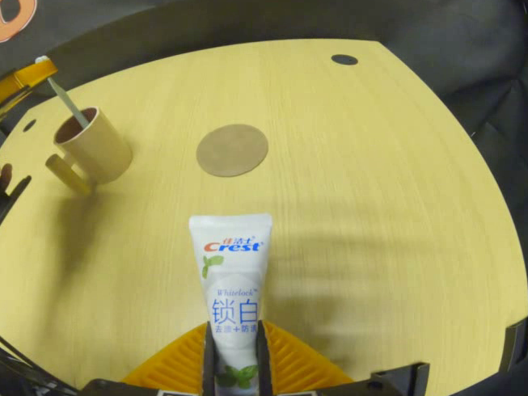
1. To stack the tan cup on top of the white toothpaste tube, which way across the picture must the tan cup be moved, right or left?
right
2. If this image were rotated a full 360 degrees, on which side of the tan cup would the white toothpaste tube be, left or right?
right
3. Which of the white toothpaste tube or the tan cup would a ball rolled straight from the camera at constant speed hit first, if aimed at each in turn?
the white toothpaste tube
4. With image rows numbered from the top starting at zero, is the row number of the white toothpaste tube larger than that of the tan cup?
yes
